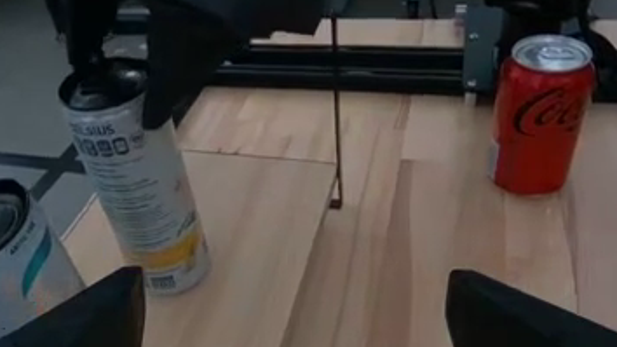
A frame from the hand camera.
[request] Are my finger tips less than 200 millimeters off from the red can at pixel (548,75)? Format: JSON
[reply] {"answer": false}
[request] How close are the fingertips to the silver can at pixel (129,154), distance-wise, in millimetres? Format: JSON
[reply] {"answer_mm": 213}
